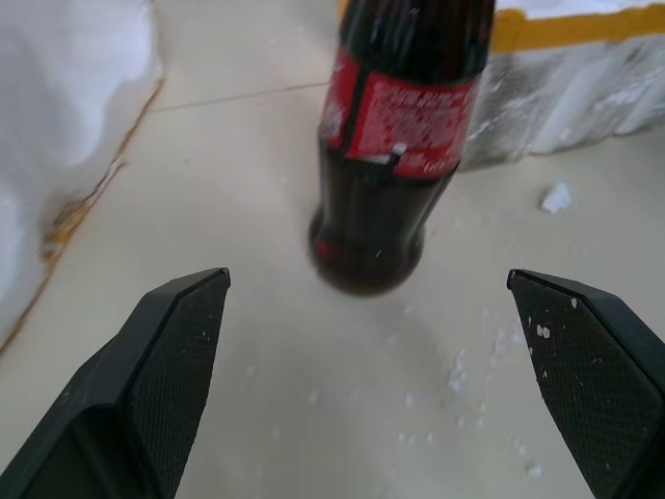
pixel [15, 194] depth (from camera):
16.8 cm
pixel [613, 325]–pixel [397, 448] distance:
10.9 cm
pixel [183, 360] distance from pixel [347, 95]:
9.2 cm
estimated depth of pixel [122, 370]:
6.0 cm
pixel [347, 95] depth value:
12.7 cm
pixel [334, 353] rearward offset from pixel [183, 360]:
10.2 cm
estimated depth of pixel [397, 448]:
15.5 cm
